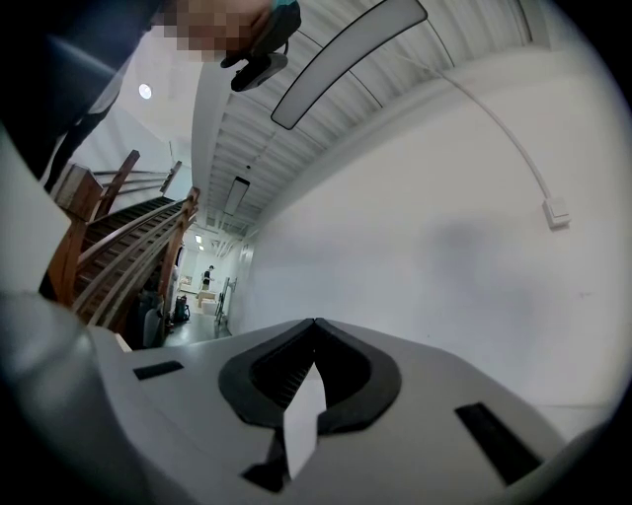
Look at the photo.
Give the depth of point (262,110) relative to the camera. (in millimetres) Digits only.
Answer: 1052
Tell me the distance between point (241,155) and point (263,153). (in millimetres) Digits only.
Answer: 292
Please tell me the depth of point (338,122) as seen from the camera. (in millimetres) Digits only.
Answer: 1144
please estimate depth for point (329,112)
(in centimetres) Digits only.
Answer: 106.2
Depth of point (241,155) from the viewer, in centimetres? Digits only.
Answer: 155.0
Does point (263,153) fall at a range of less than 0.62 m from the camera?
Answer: no
